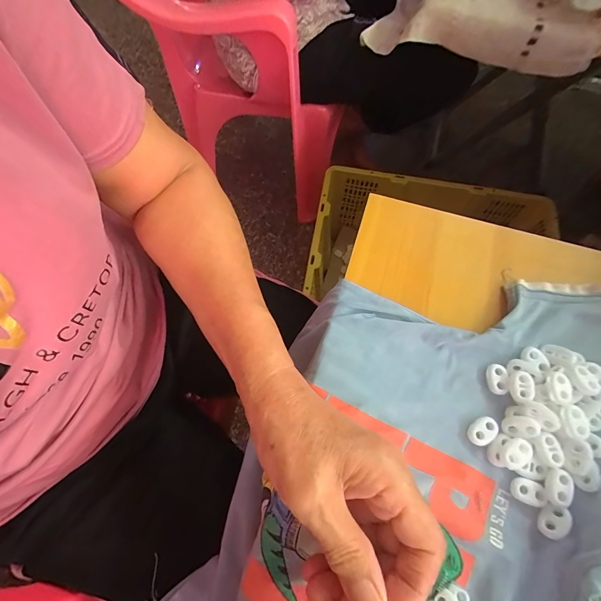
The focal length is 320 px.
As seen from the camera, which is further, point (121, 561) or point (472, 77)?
point (472, 77)

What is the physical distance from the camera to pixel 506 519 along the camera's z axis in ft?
0.700

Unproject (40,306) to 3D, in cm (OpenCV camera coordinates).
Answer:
(-15.6, 0.3, 19.5)

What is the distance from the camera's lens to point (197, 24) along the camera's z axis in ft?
1.642

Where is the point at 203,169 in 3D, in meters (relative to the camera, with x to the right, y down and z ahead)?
(-0.086, -0.116, 0.286)

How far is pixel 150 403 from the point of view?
14.36 inches

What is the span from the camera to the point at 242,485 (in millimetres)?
286

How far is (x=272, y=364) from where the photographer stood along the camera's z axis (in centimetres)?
20.3

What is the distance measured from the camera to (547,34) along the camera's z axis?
0.458 m

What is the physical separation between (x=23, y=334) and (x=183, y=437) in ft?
0.736

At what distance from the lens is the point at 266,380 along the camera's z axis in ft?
0.646

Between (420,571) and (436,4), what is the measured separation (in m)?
0.673

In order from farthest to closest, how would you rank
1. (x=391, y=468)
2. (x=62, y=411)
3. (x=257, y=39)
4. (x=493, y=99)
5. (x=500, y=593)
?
(x=493, y=99)
(x=257, y=39)
(x=62, y=411)
(x=500, y=593)
(x=391, y=468)

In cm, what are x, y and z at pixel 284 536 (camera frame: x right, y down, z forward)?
(-1.1, 15.2, 20.8)

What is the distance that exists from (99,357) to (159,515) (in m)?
0.179

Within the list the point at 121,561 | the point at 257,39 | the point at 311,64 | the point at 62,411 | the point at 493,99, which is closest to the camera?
the point at 62,411

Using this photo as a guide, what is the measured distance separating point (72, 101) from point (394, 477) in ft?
0.894

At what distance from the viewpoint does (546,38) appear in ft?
1.510

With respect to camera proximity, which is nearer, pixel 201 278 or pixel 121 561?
pixel 201 278

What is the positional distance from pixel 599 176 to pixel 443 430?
1313 millimetres

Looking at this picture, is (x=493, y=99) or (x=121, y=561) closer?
(x=121, y=561)

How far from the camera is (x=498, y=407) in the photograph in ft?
0.781

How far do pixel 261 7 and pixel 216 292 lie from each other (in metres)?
0.503
